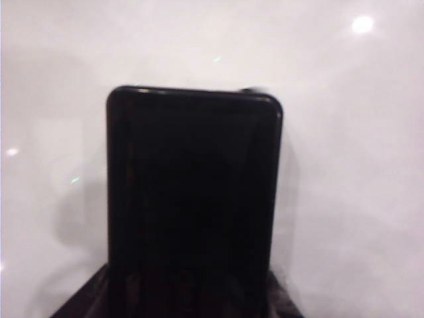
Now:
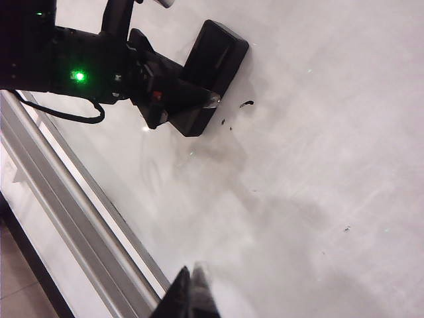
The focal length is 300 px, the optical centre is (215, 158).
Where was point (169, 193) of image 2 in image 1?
out of view
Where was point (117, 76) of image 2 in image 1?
moved
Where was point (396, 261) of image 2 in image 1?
out of view
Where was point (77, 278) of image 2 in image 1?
out of view
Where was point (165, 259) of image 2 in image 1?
out of view
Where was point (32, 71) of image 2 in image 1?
moved
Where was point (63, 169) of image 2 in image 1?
out of view
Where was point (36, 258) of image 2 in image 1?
out of view
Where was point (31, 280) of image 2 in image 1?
out of view
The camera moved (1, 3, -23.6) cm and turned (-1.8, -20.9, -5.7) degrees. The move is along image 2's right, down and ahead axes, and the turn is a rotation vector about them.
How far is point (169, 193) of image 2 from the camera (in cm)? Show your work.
In image 1: out of view, so can't triangulate
Depth by eye ≈ 43.7 cm
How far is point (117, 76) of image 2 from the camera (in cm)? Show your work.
In image 1: it moved, so can't triangulate
Depth by eye ≈ 26.8 cm
